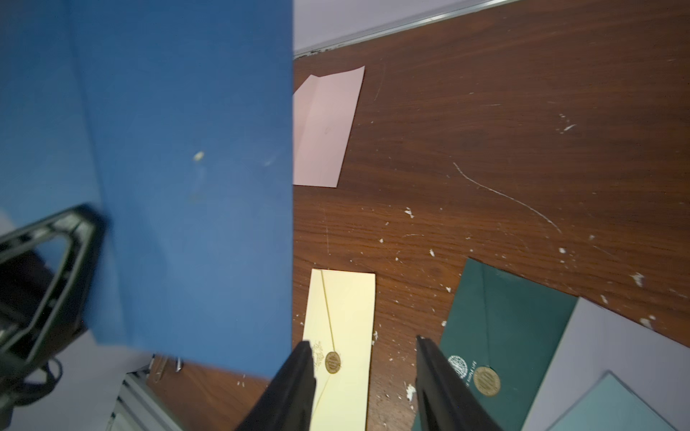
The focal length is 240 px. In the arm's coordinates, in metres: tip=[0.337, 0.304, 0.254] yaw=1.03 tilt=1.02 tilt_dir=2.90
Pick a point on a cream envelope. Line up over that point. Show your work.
Cream envelope: pixel (345, 336)
Spot straight below the gripper: (441, 352)
Gap right in the image ≈ -0.125 m
Gap up in the image ≈ 0.017 m
Image right, in the arm's axes = (cos(yaw), sin(yaw)) = (cos(1.03), sin(1.03)) = (0.515, 0.857)
Image up, in the arm's axes = (-sin(yaw), cos(yaw)) = (-0.857, 0.515)
Move = gap right × image right + gap up × image up = -0.125 × (0.515, 0.857) + 0.017 × (-0.857, 0.515) = (-0.079, -0.098) m
Target = tip + move = (0.337, 0.304) + (-0.079, -0.098) = (0.258, 0.206) m
Distance to move = √((-0.079)² + (-0.098)²) = 0.126 m
Lined up to begin with (within 0.02 m)? 0.126 ≥ 0.02, so no
